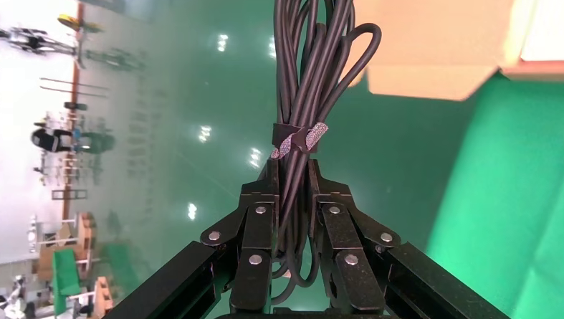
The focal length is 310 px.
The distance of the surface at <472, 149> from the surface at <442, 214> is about 9.7 cm.
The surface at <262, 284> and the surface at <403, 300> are 4.7 cm apart.
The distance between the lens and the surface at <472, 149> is 40.8 cm.
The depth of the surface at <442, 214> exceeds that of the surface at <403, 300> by 33.7 cm.
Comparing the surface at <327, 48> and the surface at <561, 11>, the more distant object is the surface at <561, 11>.
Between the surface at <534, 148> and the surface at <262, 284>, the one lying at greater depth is the surface at <534, 148>.
